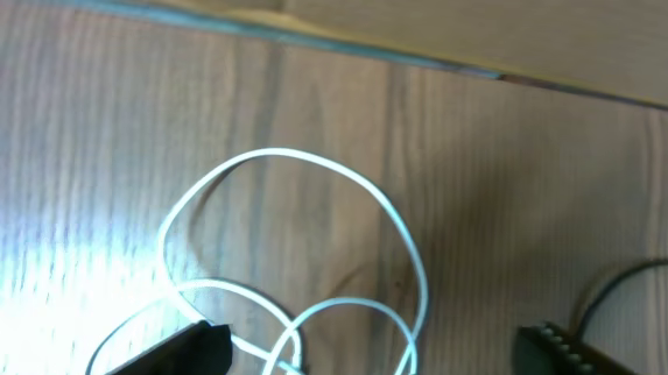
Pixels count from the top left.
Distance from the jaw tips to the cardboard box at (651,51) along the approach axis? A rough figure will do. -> 16 centimetres
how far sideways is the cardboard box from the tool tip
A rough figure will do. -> Right by 16 centimetres
